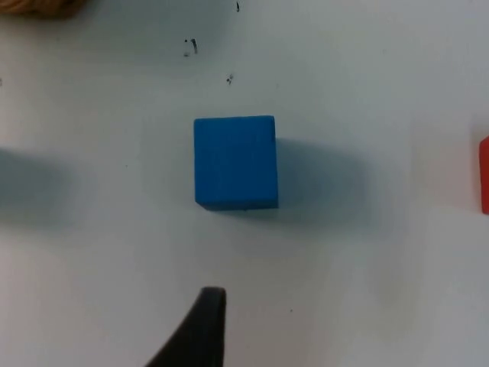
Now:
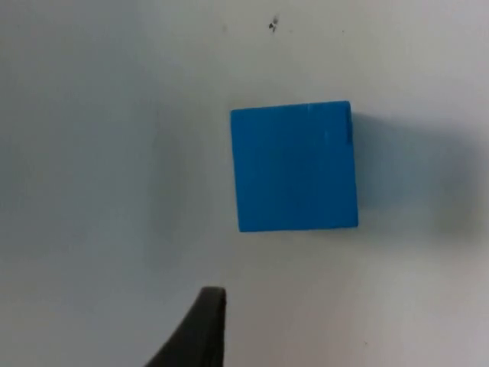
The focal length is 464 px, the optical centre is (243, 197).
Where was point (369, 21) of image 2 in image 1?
[294, 79]
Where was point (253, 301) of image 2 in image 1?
[205, 277]
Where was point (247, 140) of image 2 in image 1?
[204, 138]
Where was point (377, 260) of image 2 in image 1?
[300, 245]
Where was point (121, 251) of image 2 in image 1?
[103, 237]
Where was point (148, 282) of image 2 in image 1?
[122, 262]
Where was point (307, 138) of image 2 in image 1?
[245, 138]
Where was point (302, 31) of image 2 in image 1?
[249, 84]
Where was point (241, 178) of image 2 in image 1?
[198, 164]
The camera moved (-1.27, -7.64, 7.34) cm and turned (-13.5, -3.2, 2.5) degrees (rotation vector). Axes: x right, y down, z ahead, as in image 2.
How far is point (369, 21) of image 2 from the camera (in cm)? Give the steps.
In image 1: (294, 79)
Lens distortion: small
With the camera's turn undone = (294, 79) rotated by (13.5, 3.2, -2.5) degrees = (318, -52)
Shift in y = -52 - 21 = -73 px
Pixels from centre = -52 - 197 = -249 px
Depth = (focal length · move down - pixels from centre · move ahead) / shift = (464 · (-7.64) - (-249) · 7.34) / (-73) = (-3544.96 - (-1827.66)) / (-73) = -1717.3 / (-73) = 23.5 cm
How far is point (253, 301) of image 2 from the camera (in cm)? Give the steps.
In image 1: (205, 277)
Lens distortion: small
With the camera's turn undone = (205, 277) rotated by (13.5, 3.2, -2.5) degrees = (233, 168)
Shift in y = 168 - 301 = -133 px
Pixels from centre = 168 - 197 = -29 px
Depth = (focal length · move down - pixels from centre · move ahead) / shift = (464 · (-7.64) - (-29) · 7.34) / (-133) = (-3544.96 - (-212.86)) / (-133) = -3332.1 / (-133) = 25.1 cm
